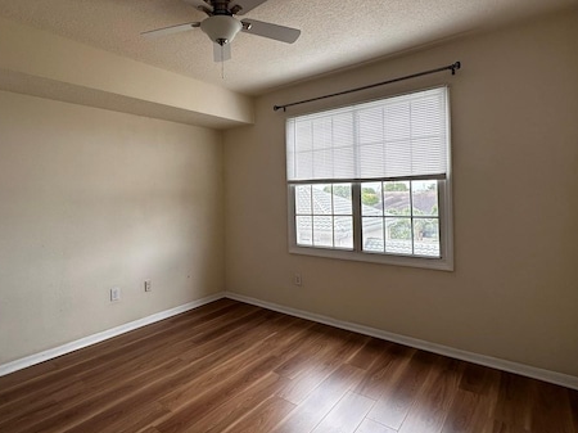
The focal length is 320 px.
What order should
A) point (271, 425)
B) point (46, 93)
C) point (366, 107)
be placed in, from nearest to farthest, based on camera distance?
point (271, 425)
point (46, 93)
point (366, 107)

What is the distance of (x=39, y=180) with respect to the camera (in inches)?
99.6

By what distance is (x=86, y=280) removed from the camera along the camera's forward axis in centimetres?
290

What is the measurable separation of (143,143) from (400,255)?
9.27 ft

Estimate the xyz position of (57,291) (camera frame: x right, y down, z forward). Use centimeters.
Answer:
(-209, 66, 270)

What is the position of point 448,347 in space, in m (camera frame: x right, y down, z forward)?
(1.29, 1.07, 2.97)

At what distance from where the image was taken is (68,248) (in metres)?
2.77

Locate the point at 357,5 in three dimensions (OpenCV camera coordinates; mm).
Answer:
(430, -1375, 2095)

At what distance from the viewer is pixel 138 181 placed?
10.8 ft

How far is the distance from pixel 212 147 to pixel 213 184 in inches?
19.4

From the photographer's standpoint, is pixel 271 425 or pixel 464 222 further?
pixel 464 222

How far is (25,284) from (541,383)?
398cm

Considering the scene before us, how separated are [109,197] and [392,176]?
9.02 ft

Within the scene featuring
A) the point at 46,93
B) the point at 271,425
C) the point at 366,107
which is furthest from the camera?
the point at 366,107

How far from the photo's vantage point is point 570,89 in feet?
7.94

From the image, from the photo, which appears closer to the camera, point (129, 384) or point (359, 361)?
point (129, 384)

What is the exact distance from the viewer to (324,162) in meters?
3.52

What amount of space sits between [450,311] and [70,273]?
10.9 feet

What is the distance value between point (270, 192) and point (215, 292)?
1556 mm

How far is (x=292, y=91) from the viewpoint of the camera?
11.9 ft

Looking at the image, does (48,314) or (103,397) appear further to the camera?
(48,314)

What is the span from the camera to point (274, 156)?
383 centimetres

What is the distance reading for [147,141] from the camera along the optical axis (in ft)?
11.0
